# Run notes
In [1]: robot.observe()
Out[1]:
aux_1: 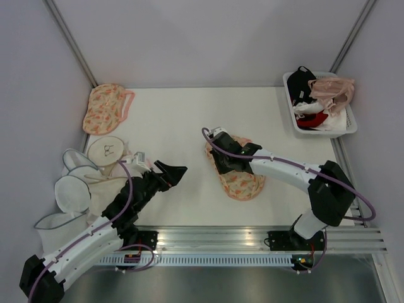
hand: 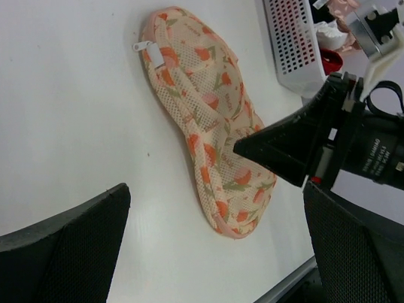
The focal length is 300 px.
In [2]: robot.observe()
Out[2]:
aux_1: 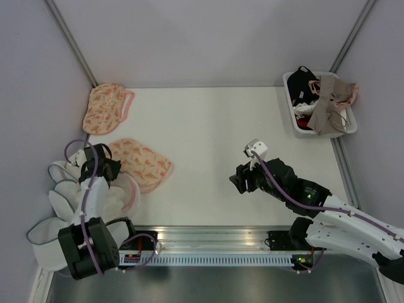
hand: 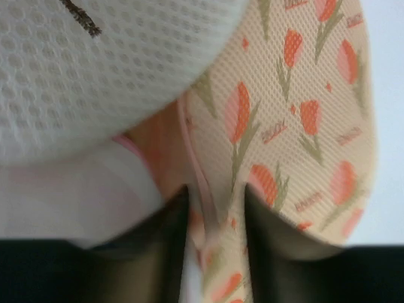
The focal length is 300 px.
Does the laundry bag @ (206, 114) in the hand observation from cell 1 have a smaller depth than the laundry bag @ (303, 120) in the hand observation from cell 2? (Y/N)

N

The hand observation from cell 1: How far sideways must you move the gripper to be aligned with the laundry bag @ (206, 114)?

Left: 1 cm

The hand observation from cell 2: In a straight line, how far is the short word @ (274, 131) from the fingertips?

Approx. 5 cm

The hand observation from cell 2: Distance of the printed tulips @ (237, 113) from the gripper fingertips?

Approx. 4 cm

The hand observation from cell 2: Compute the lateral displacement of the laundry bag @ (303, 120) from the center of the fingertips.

Right: 5 cm

